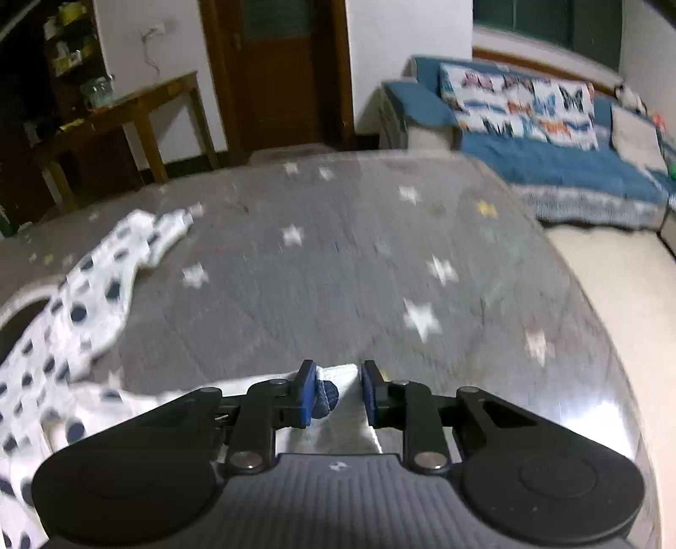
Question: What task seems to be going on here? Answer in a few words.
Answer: Handling or folding a spotted cloth

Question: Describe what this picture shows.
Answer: A black gripper with blue fingertips holds part of a white cloth with dark spots over a grey patterned table, with a blue-covered sofa, a wooden door and a wooden table in the room behind.

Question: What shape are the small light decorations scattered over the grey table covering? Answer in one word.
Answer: Stars

Question: The surface at [476, 72] or the garment seen at [85, 304], farther from camera?
Answer: the surface at [476, 72]

